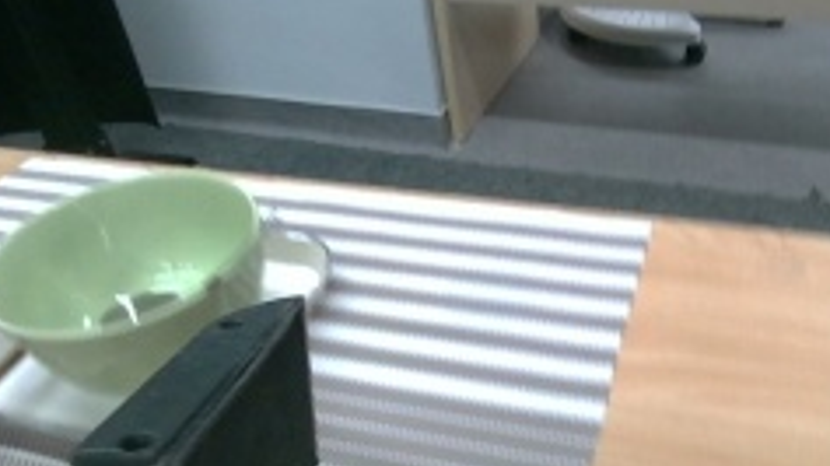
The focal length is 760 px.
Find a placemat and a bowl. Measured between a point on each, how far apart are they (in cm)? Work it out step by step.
Placemat: pixel (471, 317), depth ≈ 38.6 cm
Bowl: pixel (131, 264), depth ≈ 39.2 cm
Difference in the image plane ≈ 17.8 cm
Depth difference = 39.2 − 38.6 = 0.6 cm
Distance = √(difference in the image plane² + depth difference²) = √(17.8² + 0.6²) = 17.8 cm
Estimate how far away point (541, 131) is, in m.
1.687
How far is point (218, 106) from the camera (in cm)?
181.5
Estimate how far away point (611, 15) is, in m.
1.891
